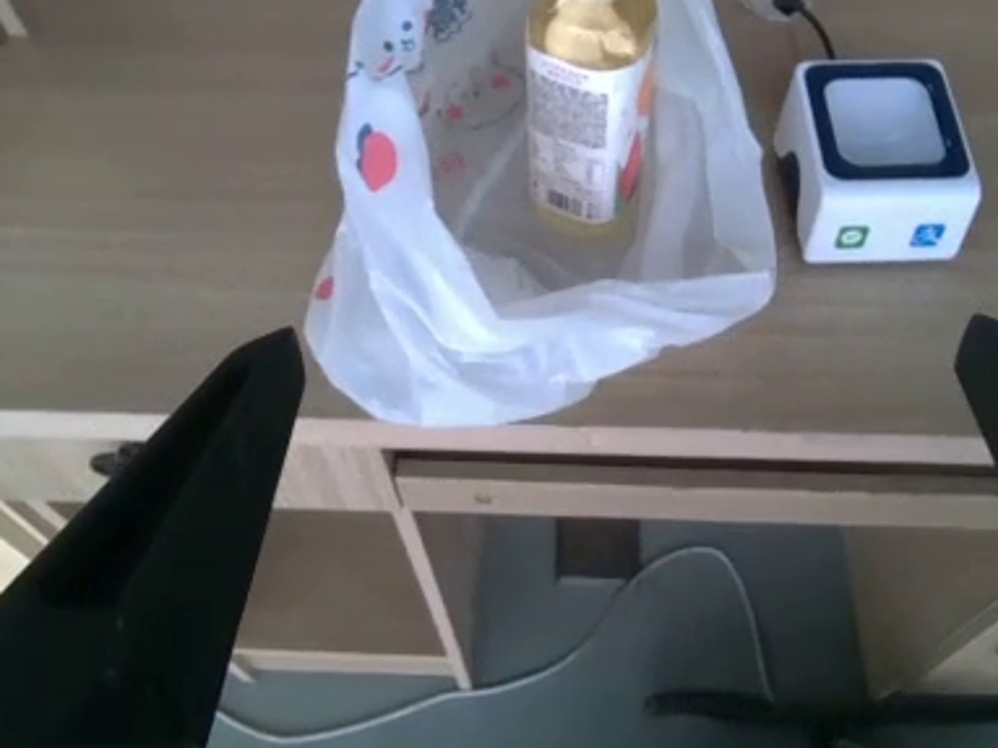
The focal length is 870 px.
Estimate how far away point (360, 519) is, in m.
1.082
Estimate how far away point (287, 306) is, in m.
0.507
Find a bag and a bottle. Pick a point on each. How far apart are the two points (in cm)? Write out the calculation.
Bag: pixel (480, 311), depth ≈ 36.9 cm
Bottle: pixel (590, 89), depth ≈ 44.5 cm
Offset across the image ≈ 13.2 cm
Depth offset = 44.5 − 36.9 = 7.6 cm
Distance = √(offset across the image² + depth offset²) = √(13.2² + 7.6²) = 15.2 cm
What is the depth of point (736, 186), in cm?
50.1
